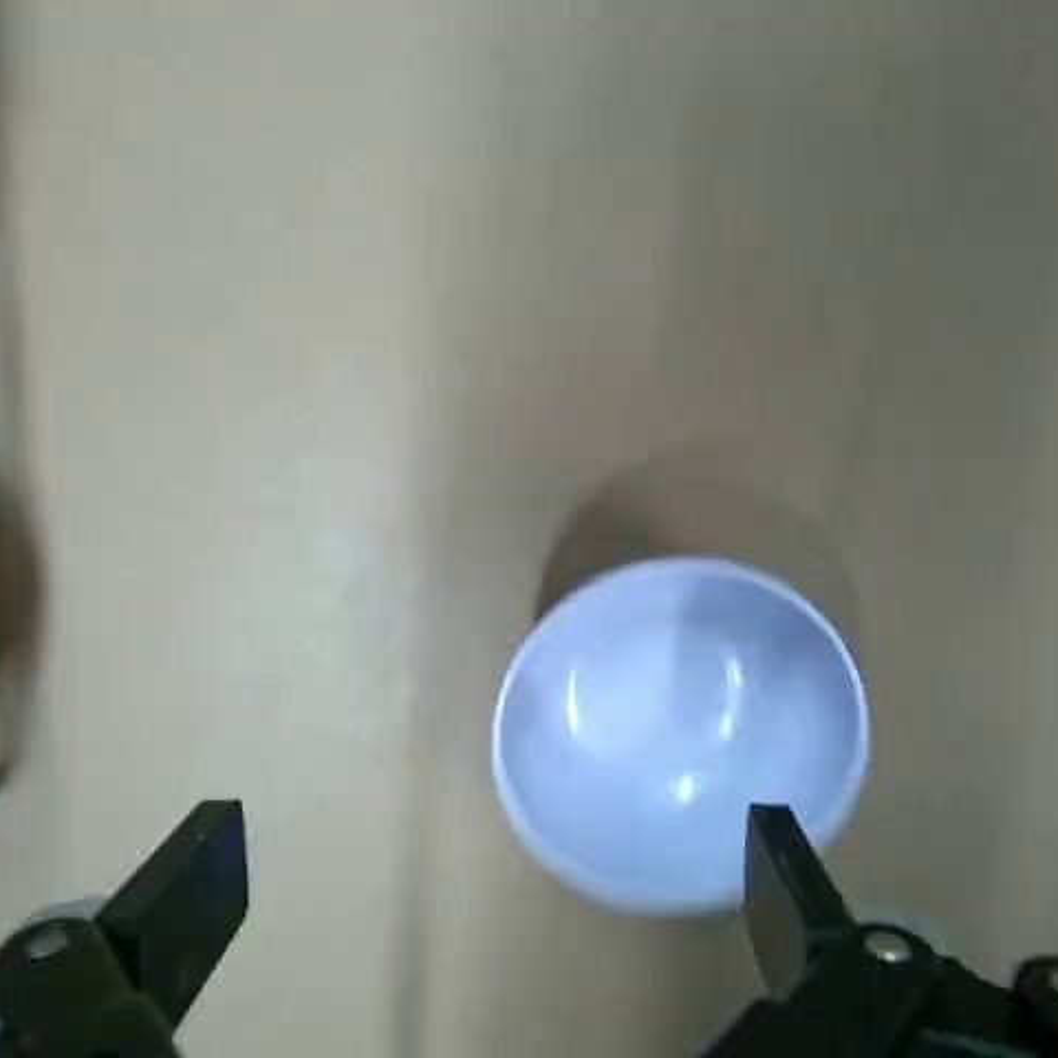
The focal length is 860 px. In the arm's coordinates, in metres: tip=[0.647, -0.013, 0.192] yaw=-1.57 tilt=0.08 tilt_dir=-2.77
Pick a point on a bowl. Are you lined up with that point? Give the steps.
Bowl: at (682, 695)
Where the gripper would land: (518, 569)
Offset right in the image ≈ 0.067 m
Offset up in the image ≈ -0.054 m
Image right, in the arm's axes = (cos(yaw), sin(yaw)) = (cos(-1.57), sin(-1.57)) = (0.001, -1.000)
Image up, in the arm's axes = (-sin(yaw), cos(yaw)) = (1.000, 0.001)
Move = offset right × image right + offset up × image up = 0.067 × (0.001, -1.000) + (-0.054) × (1.000, 0.001) = (-0.054, -0.067) m
Goal = tip + move = (0.647, -0.013) + (-0.054, -0.067) = (0.593, -0.080) m
Length of the move = √((-0.054)² + (-0.067)²) = 0.086 m
Lined up (within 0.02 m)? 0.086 ≥ 0.02, so no
